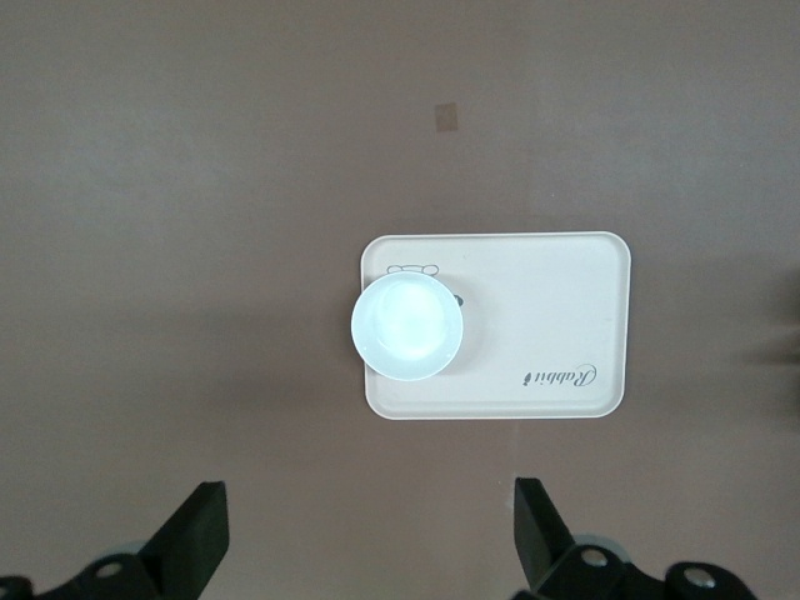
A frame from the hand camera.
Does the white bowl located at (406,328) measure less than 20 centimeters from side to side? yes
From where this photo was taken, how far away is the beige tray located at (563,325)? 56.4 centimeters
